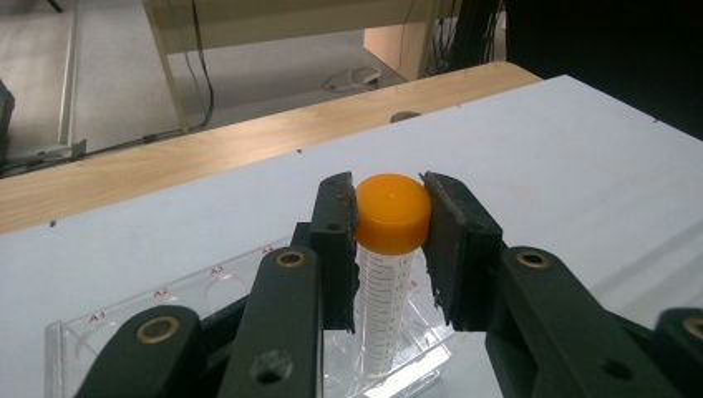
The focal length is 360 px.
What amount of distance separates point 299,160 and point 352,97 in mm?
165

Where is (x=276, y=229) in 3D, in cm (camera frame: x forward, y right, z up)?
(27.0, -5.5, -2.4)

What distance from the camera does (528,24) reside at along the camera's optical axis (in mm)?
1205

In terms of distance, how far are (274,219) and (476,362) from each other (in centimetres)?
16.8

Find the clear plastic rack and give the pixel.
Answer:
(87,344)

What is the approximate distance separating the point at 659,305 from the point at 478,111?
24.8 centimetres

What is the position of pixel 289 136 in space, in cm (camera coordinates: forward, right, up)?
(38.9, -6.5, 6.6)

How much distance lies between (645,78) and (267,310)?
1.206 m

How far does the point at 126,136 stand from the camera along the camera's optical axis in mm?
1468

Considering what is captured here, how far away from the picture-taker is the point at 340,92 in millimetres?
1776

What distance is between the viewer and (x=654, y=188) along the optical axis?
32.7 centimetres

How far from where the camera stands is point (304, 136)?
0.390 metres

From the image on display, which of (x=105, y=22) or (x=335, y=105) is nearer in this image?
(x=335, y=105)

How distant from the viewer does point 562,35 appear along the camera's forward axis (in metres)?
1.098

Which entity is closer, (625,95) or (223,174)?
(223,174)

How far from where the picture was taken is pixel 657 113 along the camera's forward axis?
3.003 ft

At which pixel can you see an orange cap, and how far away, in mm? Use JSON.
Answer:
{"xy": [393, 214], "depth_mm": 89}

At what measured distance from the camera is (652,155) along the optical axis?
36.5cm

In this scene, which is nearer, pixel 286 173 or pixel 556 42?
pixel 286 173
